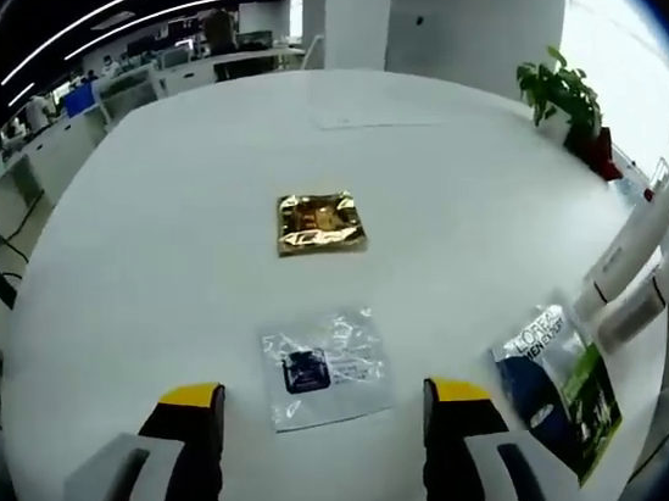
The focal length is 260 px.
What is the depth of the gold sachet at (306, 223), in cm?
20.5
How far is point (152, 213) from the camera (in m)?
0.211
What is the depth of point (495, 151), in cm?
33.1
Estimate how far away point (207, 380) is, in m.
0.122
